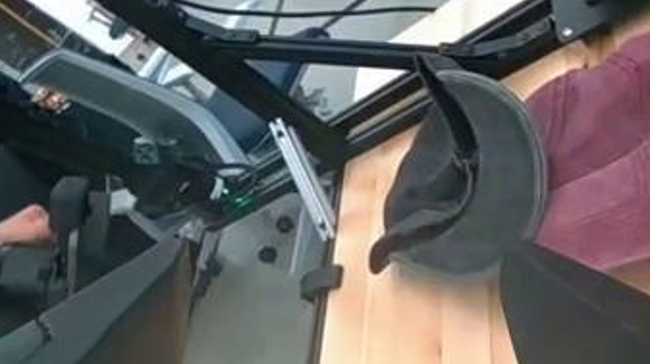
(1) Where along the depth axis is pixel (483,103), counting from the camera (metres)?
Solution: ~0.499 metres.
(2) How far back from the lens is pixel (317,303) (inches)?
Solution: ~26.9 inches.
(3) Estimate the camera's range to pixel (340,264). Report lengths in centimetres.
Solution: ~68.5 centimetres.
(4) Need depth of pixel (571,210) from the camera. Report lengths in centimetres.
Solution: ~44.8 centimetres.
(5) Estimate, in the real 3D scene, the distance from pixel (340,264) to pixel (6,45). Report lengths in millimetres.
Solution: ~4286 millimetres.
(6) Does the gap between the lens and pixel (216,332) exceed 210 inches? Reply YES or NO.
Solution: NO.
